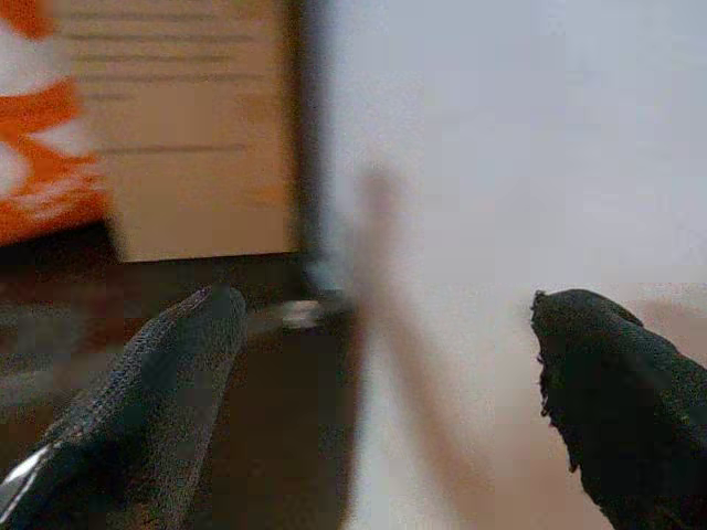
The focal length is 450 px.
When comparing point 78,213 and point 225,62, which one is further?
point 78,213

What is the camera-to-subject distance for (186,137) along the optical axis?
39.1 centimetres

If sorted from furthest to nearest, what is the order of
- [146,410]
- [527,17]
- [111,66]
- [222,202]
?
1. [222,202]
2. [111,66]
3. [527,17]
4. [146,410]

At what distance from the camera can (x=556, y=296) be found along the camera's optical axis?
0.097m

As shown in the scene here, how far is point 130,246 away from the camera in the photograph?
44.9cm

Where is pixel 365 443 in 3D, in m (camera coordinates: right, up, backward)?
(0.016, -0.237, -0.575)

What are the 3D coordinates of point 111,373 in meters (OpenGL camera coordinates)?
(-0.035, -0.016, -0.064)

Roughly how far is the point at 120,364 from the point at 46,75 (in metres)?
0.449

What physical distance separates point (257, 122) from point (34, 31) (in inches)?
7.90

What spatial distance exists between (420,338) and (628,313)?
0.309 meters

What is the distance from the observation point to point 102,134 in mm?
380

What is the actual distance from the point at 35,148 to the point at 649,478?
1.684ft

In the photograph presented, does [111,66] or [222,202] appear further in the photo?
[222,202]

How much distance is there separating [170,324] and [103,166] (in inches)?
15.21

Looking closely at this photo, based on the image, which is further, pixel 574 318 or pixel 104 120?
pixel 104 120

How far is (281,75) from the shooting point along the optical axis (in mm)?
376

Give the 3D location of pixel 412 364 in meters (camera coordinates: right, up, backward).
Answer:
(0.055, -0.097, -0.411)

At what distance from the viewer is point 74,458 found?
0.053 m

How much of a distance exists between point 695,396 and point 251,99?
380 mm

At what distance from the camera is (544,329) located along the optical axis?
9.8cm

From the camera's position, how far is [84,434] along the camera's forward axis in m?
0.055

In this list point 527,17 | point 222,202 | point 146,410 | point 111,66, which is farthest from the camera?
point 222,202

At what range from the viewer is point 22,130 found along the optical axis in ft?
1.342
